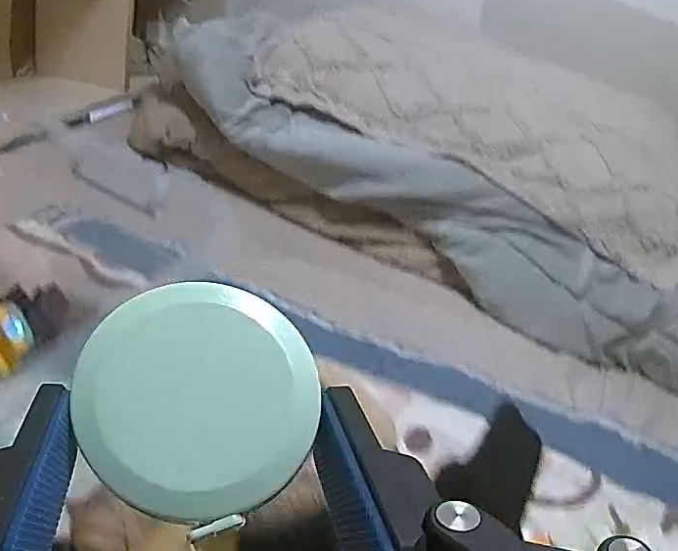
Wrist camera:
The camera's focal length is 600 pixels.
Comparing the patterned rug seen at (632, 456) with the spot at pixel (576, 22), the object at greater depth is the spot at pixel (576, 22).
Between the spot at pixel (329, 449) and the spot at pixel (474, 287), the lens is nearest to the spot at pixel (329, 449).
Depth comparison of the spot at pixel (21, 263) and the spot at pixel (280, 146): the farther is the spot at pixel (280, 146).
The spot at pixel (423, 70) sits 0.846 m from the camera.
In camera coordinates, the spot at pixel (219, 314) has a depth of 0.116 m.
distance from the spot at pixel (423, 70) to the patterned rug seen at (632, 456) is roughly 0.585 m
